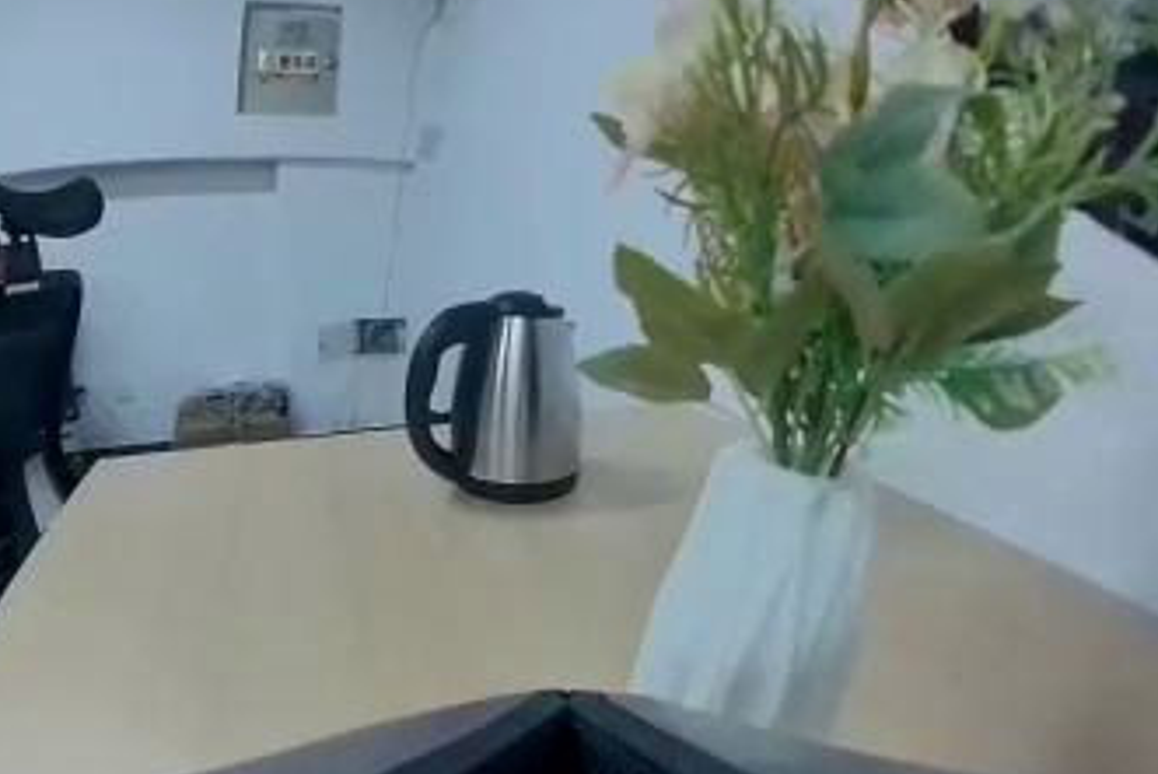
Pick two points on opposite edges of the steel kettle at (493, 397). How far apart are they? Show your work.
Real size ≈ 18.2 cm
Edges: (407, 397), (579, 397)
Size in pixels = 579 - 407 = 172 px
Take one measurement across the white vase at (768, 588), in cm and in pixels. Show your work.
Real size ≈ 5.1 cm
Edges: (672, 561), (861, 615)
Size in pixels = √((861 - 672)² + (615 - 561)²) = 197 px
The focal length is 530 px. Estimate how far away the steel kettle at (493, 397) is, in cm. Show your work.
Distance = focal length × real size / size in pixels = 530 × 18.2 / 172 = 56.1 cm
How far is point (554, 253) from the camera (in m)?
1.408
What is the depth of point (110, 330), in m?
2.054
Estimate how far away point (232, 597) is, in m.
0.375
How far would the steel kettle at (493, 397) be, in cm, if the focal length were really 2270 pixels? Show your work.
Distance = focal length × real size / size in pixels = 2270 × 18.2 / 172 = 240.2 cm
